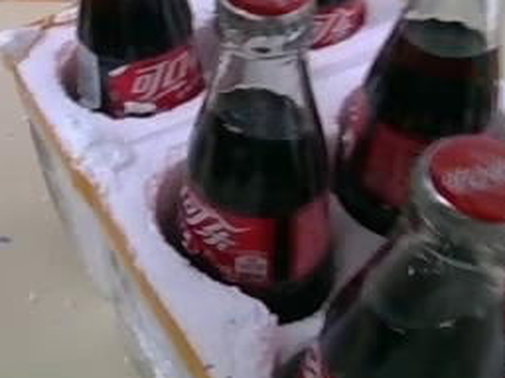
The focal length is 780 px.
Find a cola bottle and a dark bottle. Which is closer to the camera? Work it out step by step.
Cola bottle: pixel (137, 62), depth ≈ 29.6 cm
Dark bottle: pixel (429, 89), depth ≈ 25.7 cm
Depths: 25.7 < 29.6
Answer: dark bottle
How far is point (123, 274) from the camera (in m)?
0.27
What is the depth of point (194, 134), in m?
0.24
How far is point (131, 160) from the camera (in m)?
0.28
